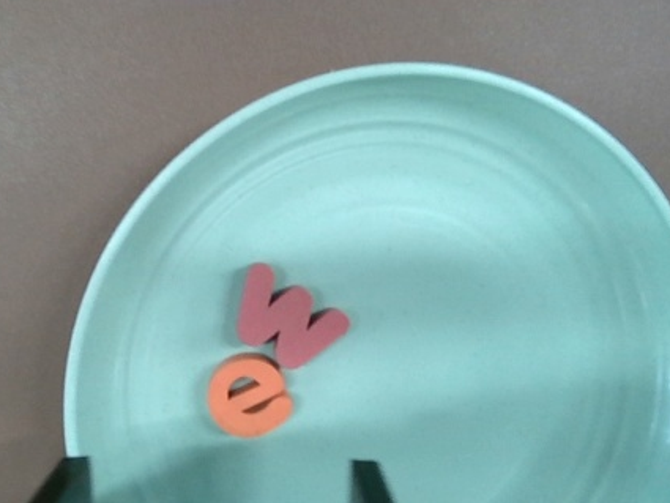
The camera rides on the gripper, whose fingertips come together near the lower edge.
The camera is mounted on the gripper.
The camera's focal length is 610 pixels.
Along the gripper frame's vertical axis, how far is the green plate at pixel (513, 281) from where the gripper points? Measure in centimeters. 5.0 centimeters up
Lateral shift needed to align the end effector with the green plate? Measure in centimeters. 9.3 centimeters to the right
